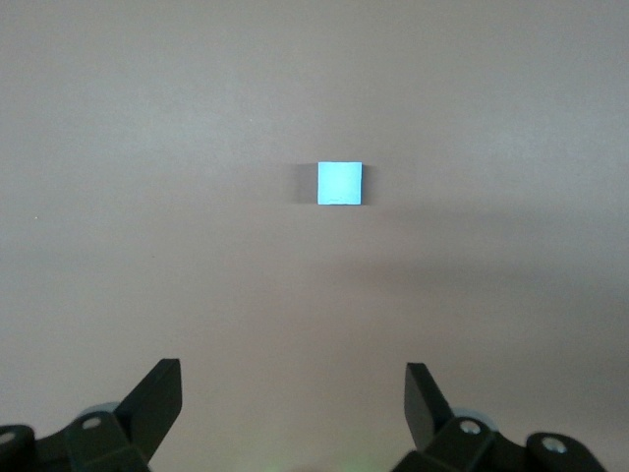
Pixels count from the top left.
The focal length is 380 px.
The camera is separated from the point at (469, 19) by 550 millimetres.
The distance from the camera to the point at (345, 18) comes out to 552 millimetres.
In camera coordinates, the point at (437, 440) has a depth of 102 millimetres.
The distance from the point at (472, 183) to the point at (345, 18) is 312 millimetres.
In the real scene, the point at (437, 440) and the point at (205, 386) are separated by 639 millimetres, point to point.
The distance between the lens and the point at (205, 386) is 663 millimetres.
